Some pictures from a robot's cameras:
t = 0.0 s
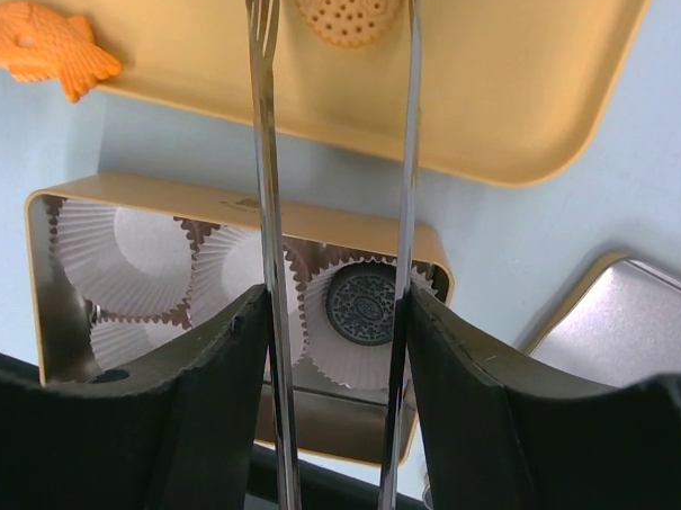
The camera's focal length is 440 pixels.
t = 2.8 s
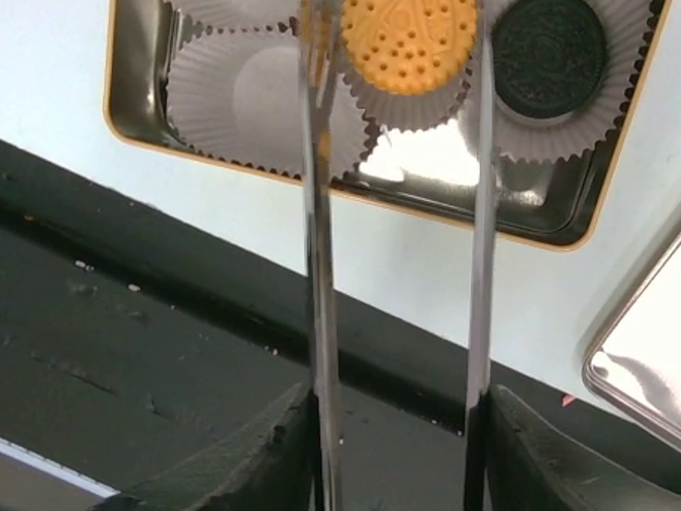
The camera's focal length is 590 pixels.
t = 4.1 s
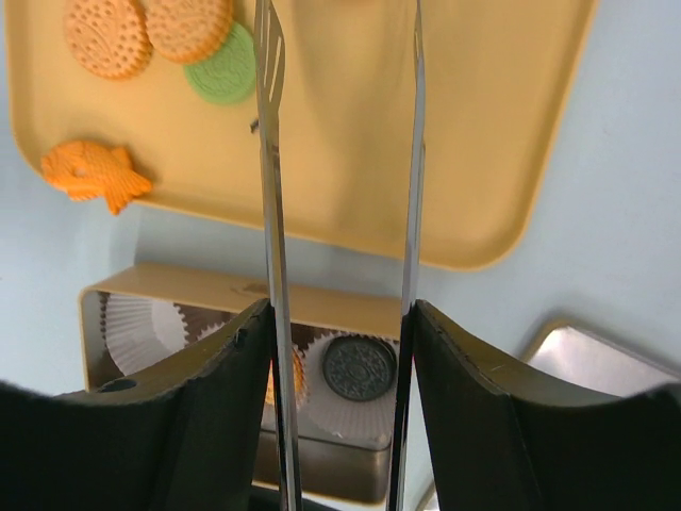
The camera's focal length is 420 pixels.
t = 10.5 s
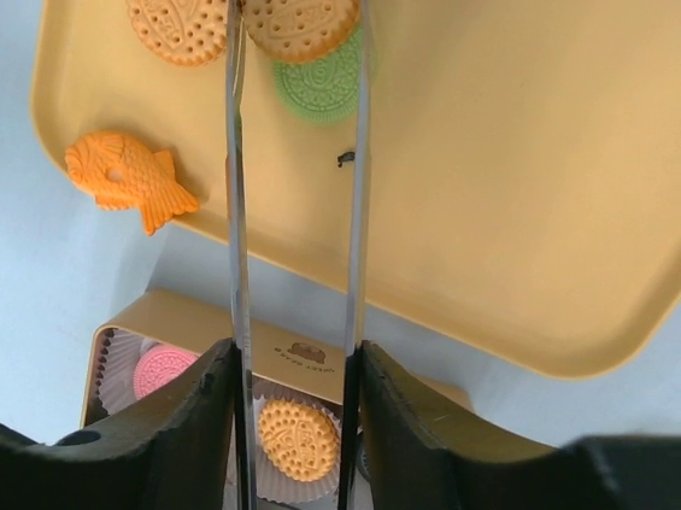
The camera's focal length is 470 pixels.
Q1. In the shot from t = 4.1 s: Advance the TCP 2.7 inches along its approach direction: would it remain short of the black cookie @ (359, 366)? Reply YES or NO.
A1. NO.

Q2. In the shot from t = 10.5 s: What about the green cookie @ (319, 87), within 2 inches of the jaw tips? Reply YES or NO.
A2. NO.

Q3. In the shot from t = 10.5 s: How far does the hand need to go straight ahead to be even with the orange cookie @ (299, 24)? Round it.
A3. The orange cookie @ (299, 24) is 5 inches ahead.

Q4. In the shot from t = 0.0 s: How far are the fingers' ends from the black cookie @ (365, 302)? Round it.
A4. 3 inches in a straight line.

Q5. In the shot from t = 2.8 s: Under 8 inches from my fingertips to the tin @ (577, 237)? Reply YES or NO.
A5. YES.

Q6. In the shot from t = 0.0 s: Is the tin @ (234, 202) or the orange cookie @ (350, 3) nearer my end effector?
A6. The tin is nearest.

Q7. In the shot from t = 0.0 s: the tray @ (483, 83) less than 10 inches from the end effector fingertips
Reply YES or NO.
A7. YES.

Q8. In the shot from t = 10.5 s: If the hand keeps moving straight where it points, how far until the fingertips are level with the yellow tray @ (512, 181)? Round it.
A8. Around 4 inches to go.

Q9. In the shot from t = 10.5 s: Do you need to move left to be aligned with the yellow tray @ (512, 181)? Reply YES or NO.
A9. NO.

